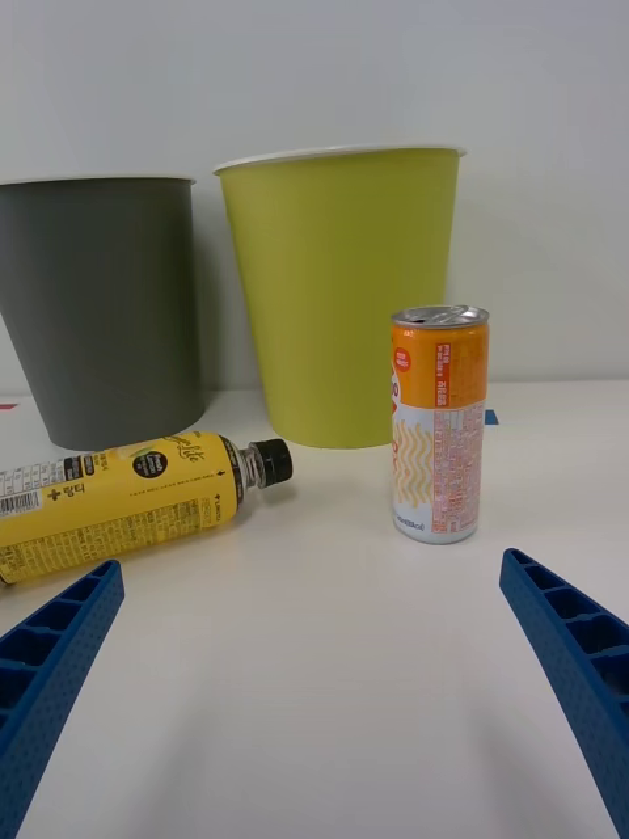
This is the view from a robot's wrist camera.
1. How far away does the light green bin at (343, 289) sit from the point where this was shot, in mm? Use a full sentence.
The depth of the light green bin at (343, 289) is 393 mm.
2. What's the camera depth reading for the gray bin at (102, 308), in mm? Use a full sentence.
In this image, the depth of the gray bin at (102, 308) is roughly 433 mm.
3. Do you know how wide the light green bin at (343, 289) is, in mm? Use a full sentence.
From the image, the width of the light green bin at (343, 289) is estimated at 169 mm.
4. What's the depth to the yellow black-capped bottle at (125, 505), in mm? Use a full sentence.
The distance from the camera to the yellow black-capped bottle at (125, 505) comes out to 295 mm.
